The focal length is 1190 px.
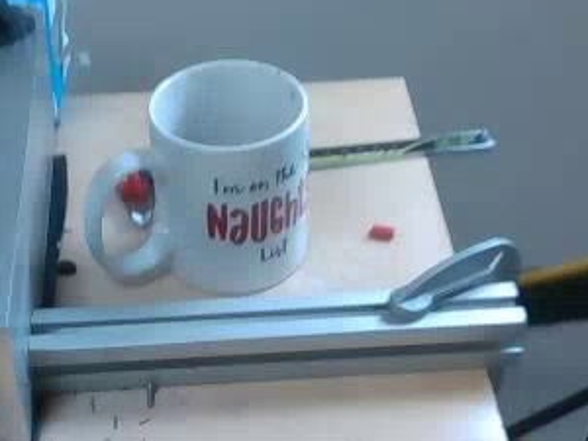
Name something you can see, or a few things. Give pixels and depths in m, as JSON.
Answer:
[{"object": "aluminium rail", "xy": [277, 324], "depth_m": 0.582}, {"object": "white mug", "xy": [238, 185], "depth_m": 0.597}]

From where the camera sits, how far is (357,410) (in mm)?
578

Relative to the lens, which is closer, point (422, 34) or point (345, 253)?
point (345, 253)

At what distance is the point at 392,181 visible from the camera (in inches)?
28.58

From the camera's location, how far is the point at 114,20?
1.325 metres

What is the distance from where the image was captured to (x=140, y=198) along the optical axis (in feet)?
2.276

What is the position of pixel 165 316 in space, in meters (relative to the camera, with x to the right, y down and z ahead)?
(-0.063, 0.048, 0.588)

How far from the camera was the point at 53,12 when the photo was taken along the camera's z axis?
30.87 inches

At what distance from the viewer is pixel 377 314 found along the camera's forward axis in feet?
1.932

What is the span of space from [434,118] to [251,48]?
0.238 meters

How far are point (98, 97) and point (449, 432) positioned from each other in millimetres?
362

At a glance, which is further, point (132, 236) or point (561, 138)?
point (561, 138)

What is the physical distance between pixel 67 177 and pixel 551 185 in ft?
2.946

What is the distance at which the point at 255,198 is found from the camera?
0.605 metres

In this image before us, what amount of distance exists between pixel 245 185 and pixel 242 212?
0.057 ft

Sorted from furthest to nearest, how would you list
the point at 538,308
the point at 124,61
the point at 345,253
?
1. the point at 538,308
2. the point at 124,61
3. the point at 345,253

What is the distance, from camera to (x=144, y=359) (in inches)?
22.78

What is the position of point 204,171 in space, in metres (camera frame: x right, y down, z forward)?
(-0.044, -0.024, 0.593)
